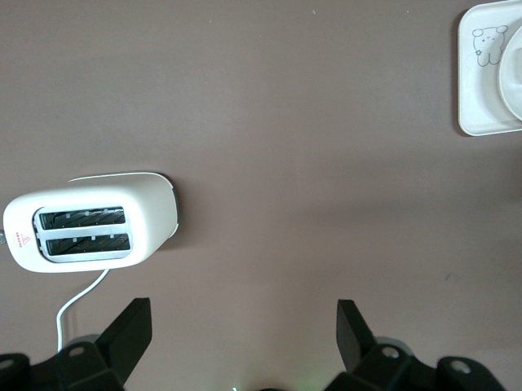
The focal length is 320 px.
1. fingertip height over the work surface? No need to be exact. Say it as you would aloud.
eighteen inches
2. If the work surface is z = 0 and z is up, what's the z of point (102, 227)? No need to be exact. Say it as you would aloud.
six inches
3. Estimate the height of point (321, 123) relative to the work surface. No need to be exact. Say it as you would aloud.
zero inches
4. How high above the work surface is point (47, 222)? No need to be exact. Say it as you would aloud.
six inches
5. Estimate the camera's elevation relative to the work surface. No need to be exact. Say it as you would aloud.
twenty-four inches
